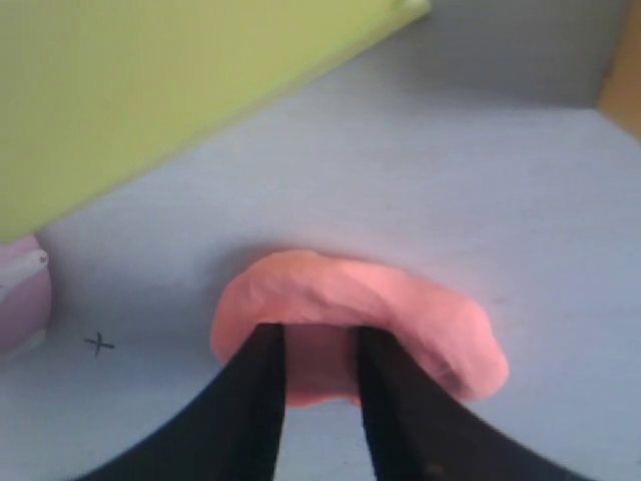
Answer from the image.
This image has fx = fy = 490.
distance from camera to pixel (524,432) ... 5.1 in
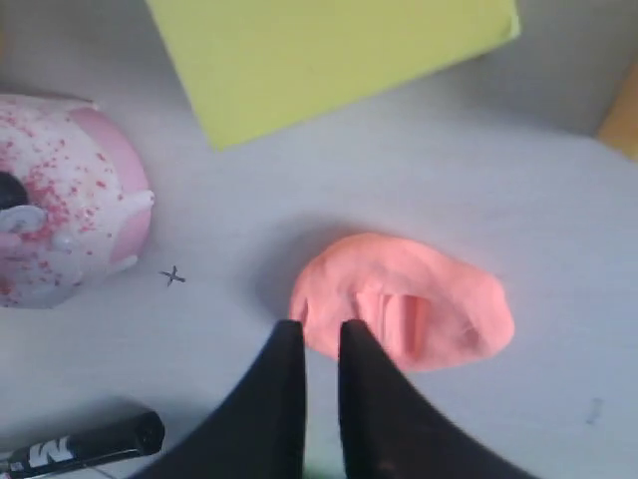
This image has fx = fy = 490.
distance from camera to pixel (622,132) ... 4.6 in
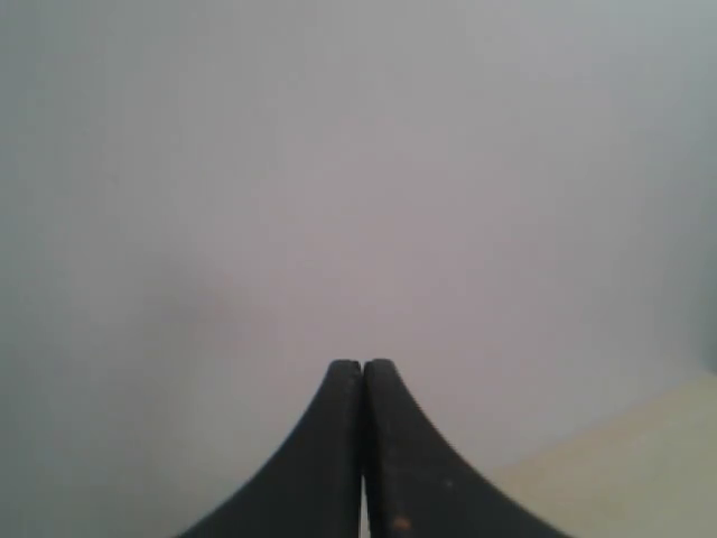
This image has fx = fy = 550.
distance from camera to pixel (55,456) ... 23.2 in
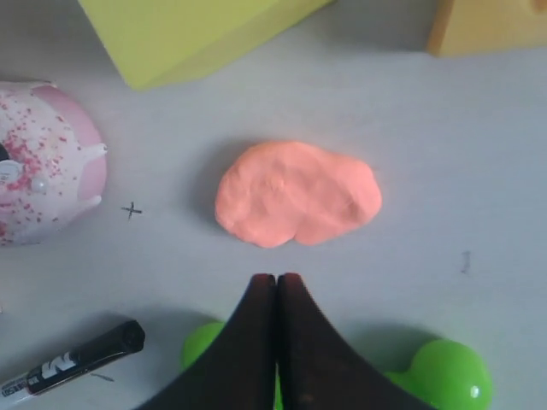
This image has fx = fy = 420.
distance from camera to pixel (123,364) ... 9.3 in
